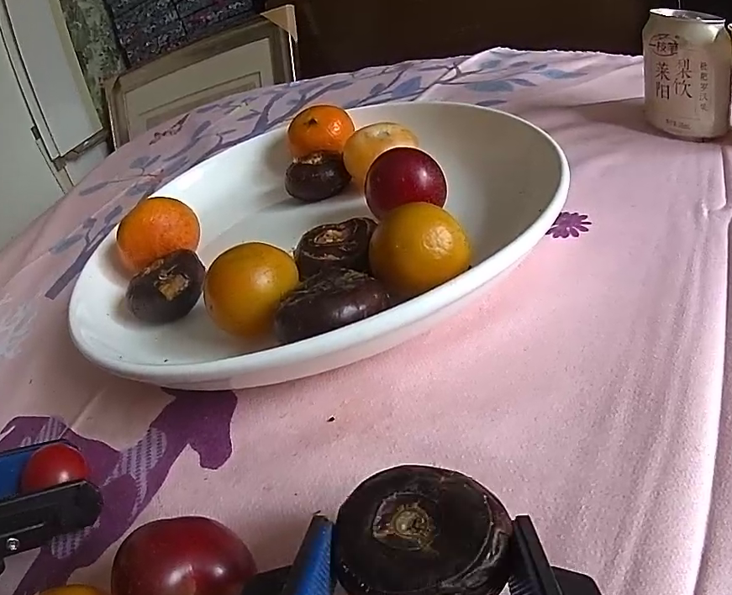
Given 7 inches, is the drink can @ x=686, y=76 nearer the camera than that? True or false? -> false
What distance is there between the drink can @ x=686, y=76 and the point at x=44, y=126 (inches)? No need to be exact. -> approx. 61 inches
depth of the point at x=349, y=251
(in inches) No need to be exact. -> approx. 8 inches
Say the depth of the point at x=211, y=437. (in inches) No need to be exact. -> approx. 7 inches
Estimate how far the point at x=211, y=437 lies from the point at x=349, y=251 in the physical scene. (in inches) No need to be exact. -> approx. 4 inches
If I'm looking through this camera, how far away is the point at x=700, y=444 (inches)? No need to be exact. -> approx. 5 inches
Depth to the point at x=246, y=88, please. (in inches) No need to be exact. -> approx. 48 inches
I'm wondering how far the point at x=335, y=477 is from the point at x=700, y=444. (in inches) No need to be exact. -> approx. 5 inches
